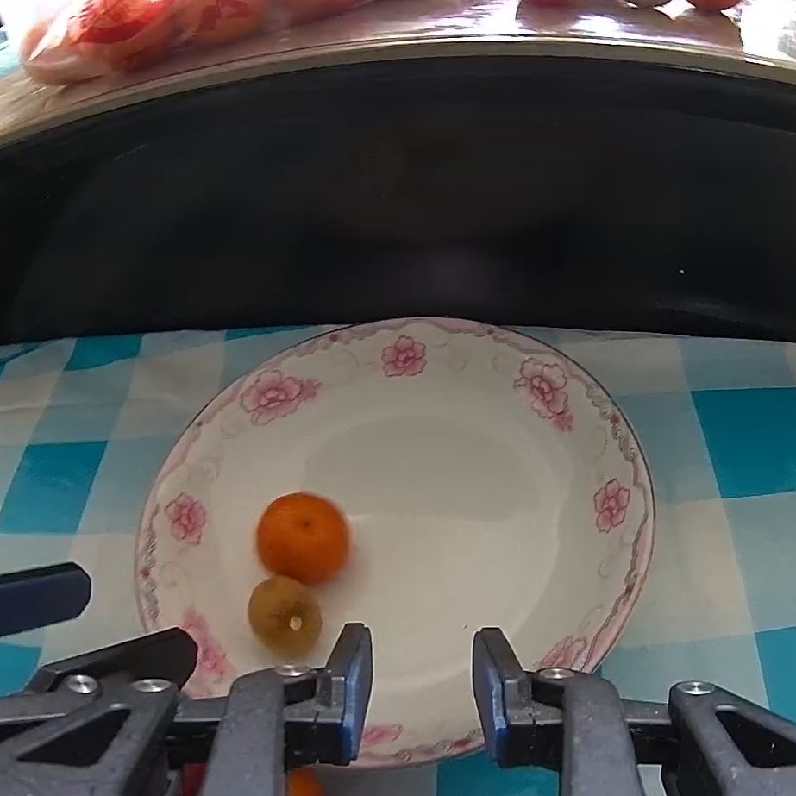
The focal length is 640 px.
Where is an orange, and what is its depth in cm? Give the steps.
Position in the image: (301, 533)
Edge pixels: (260, 521), (348, 553)
Apparent size = sqrt((348 - 260)**2 + (553 - 521)**2) = 94 px
True size ~ 3.3 cm
Depth = focal length * true size / apparent size = 640 * 3.3 / 94 = 22.5 cm
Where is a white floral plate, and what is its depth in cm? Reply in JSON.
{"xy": [488, 479], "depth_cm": 24.1}
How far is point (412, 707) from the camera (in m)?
0.193
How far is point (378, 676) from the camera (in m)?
0.205
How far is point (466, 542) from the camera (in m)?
0.229
